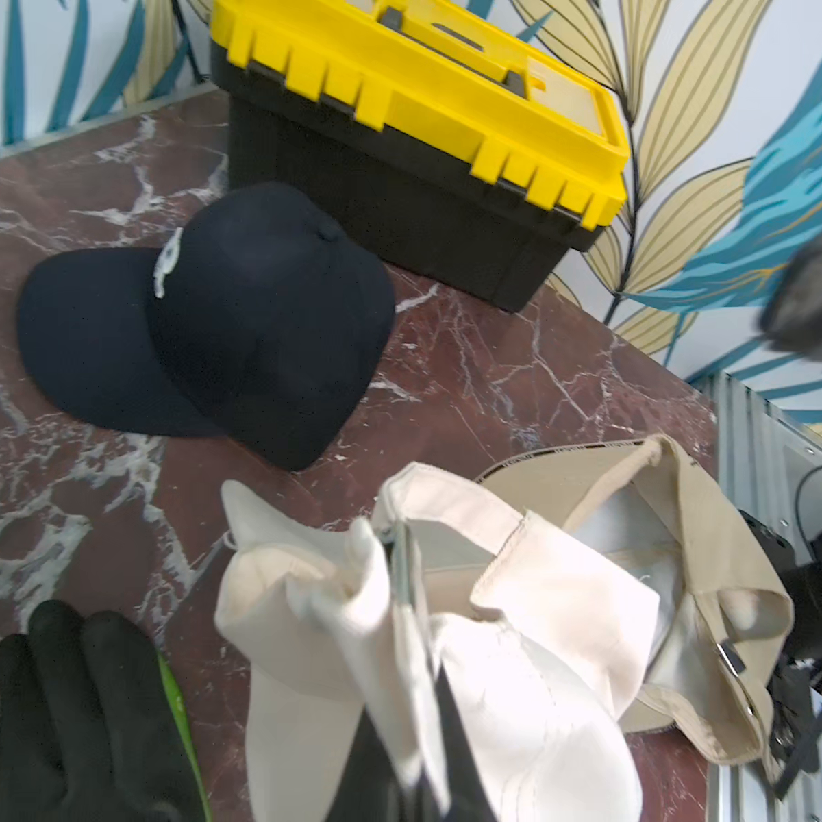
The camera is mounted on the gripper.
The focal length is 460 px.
| the navy cap located at <235, 320> overall length | 10 inches. |
